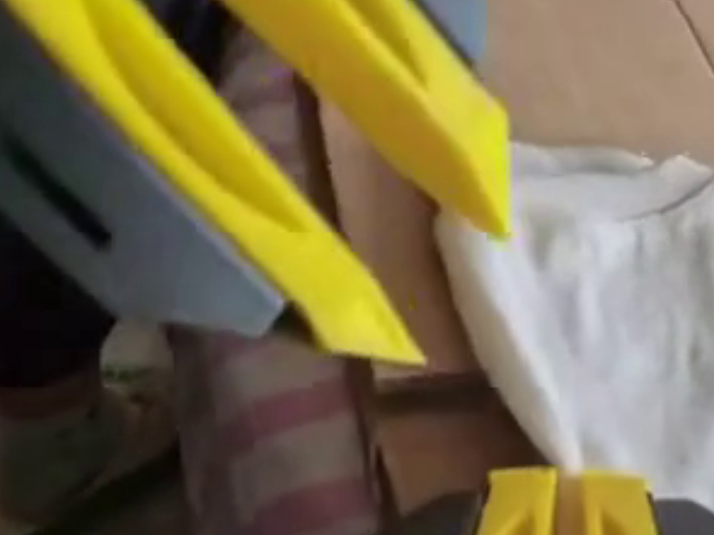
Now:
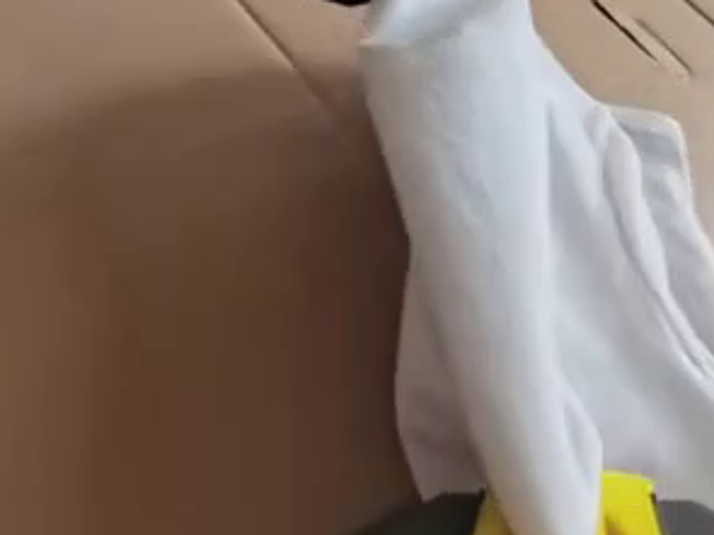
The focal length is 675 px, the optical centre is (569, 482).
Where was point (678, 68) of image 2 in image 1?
out of view
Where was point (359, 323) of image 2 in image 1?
out of view
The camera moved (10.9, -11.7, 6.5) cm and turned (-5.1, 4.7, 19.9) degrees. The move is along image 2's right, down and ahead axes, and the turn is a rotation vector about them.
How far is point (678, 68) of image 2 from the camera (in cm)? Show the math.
Same point in image 1: out of view, so can't triangulate
Estimated depth: about 57.5 cm
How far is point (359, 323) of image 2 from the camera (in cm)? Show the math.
Same point in image 1: out of view, so can't triangulate
Estimated depth: about 28.7 cm
